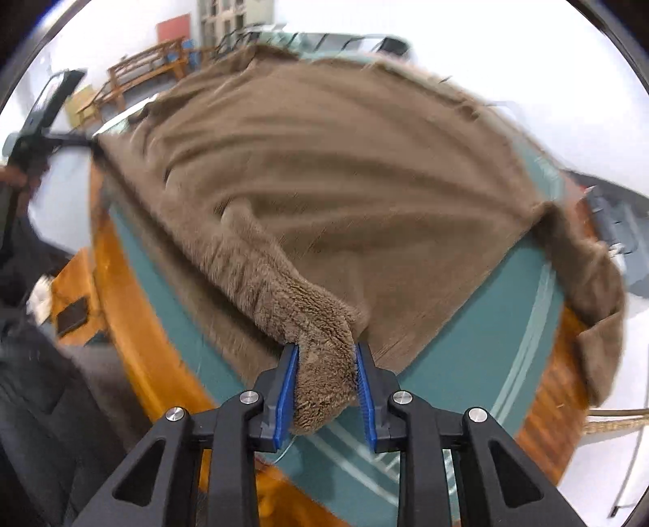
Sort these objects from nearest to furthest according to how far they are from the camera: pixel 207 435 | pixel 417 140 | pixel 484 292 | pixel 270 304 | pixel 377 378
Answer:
pixel 207 435, pixel 377 378, pixel 270 304, pixel 484 292, pixel 417 140

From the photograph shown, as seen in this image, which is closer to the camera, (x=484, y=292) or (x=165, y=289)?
(x=165, y=289)

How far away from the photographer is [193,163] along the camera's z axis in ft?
0.693

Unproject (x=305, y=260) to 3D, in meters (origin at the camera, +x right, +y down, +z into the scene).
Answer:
(-0.018, -0.019, 0.191)

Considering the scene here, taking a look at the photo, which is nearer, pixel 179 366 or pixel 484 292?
pixel 179 366

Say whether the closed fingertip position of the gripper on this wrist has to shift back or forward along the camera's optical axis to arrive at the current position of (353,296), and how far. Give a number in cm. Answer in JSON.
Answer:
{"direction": "forward", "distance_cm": 5.3}

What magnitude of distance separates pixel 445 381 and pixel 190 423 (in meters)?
0.185

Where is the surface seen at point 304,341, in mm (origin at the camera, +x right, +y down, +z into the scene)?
(-12, 28, 123)

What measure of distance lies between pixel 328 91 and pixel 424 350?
37.8 centimetres

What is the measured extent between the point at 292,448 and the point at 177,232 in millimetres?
184

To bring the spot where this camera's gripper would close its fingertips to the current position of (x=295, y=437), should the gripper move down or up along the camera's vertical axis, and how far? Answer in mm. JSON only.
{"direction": "down", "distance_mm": 69}

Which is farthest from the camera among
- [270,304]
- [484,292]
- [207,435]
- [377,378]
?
[484,292]

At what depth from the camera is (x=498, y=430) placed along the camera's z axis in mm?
57

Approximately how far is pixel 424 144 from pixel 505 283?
0.660 feet

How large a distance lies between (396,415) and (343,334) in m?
0.057

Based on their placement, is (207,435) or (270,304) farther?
(270,304)

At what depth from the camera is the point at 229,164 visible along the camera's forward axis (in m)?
0.214

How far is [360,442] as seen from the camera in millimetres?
152

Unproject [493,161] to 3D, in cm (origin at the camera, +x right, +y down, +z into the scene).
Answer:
(25.4, -19.2, 28.8)

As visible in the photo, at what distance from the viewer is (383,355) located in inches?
6.76

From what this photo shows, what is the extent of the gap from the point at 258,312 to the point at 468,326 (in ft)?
0.593

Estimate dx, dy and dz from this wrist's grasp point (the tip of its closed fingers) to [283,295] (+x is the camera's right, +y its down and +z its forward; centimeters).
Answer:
(-2.5, -3.1, 0.4)

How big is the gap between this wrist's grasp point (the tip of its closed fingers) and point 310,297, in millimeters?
32

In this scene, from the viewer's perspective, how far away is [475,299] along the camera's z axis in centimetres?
21.1

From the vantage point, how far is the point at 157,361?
158 mm

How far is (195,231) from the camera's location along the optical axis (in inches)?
6.66

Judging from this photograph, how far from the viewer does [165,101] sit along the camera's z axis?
0.237 meters
